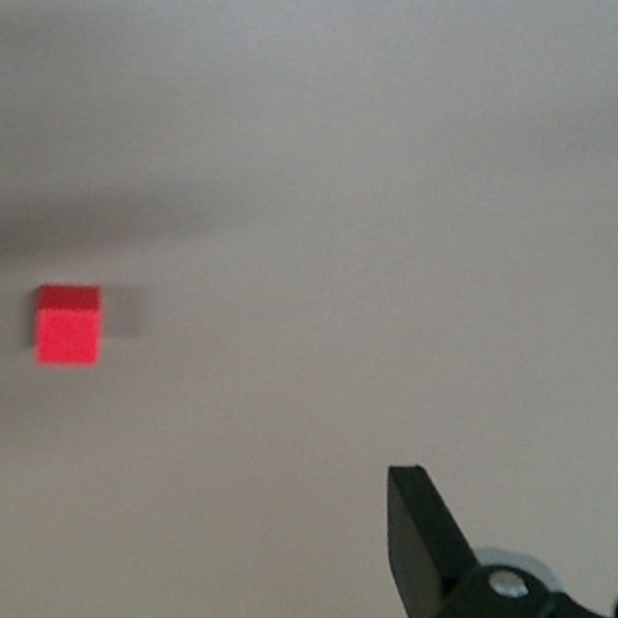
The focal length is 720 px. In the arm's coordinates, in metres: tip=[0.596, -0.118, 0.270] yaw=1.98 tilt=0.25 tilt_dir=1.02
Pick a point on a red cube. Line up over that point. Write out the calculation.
Red cube: at (67, 326)
Spot straight below the gripper: (132, 173)
Gap right in the image ≈ -0.041 m
Gap up in the image ≈ -0.079 m
Image right, in the arm's axes = (cos(yaw), sin(yaw)) = (cos(1.98), sin(1.98)) = (-0.398, 0.917)
Image up, in the arm's axes = (-sin(yaw), cos(yaw)) = (-0.917, -0.398)
Move = gap right × image right + gap up × image up = -0.041 × (-0.398, 0.917) + (-0.079) × (-0.917, -0.398) = (0.089, -0.006) m
Target = tip + move = (0.596, -0.118) + (0.089, -0.006) = (0.685, -0.124) m
Distance to move = √(0.089² + (-0.006)²) = 0.089 m
Lined up before moving (within 0.02 m)? 0.089 ≥ 0.02, so no
